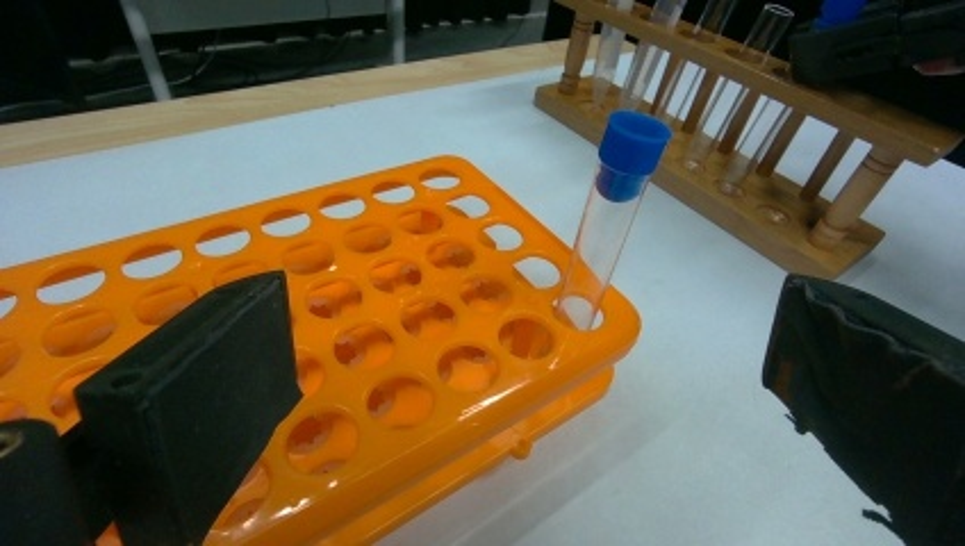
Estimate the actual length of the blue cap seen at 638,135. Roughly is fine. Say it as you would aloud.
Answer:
two centimetres
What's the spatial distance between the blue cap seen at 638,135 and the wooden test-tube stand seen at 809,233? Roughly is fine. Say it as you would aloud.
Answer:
twenty-two centimetres
